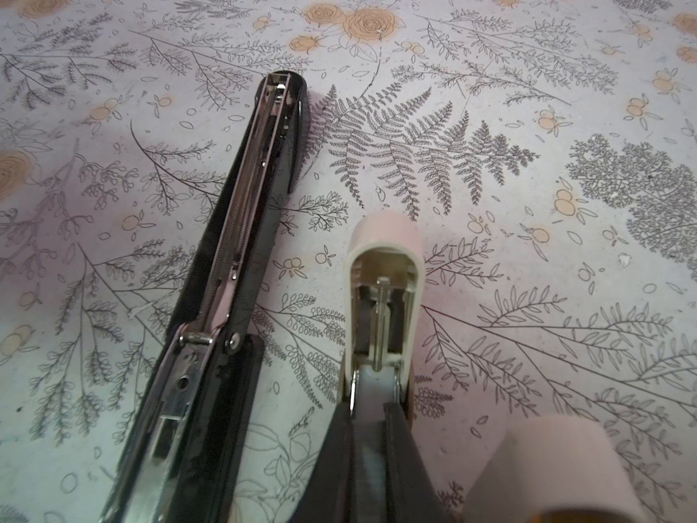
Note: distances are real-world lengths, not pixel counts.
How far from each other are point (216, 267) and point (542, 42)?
0.882 feet

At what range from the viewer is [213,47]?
229 mm

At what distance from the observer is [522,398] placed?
4.72 inches

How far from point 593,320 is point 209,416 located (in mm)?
167

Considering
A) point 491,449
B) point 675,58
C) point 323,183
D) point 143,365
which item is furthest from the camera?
point 675,58

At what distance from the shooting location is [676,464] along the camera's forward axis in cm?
10.6

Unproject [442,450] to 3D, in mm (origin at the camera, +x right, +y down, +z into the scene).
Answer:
(38, 70, 116)

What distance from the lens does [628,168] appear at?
160mm

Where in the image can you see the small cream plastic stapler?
(384, 253)

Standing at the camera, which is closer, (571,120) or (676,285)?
(676,285)

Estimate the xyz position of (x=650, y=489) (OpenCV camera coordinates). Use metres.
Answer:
(0.114, 0.081, 0.104)

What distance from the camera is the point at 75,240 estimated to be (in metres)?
0.17

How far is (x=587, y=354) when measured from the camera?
12.4 cm

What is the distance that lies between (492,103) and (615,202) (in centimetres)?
9.3

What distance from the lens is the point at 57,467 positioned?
0.415 feet

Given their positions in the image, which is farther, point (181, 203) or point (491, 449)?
point (181, 203)

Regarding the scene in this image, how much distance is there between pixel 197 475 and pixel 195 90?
0.708 ft

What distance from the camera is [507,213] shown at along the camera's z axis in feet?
0.51
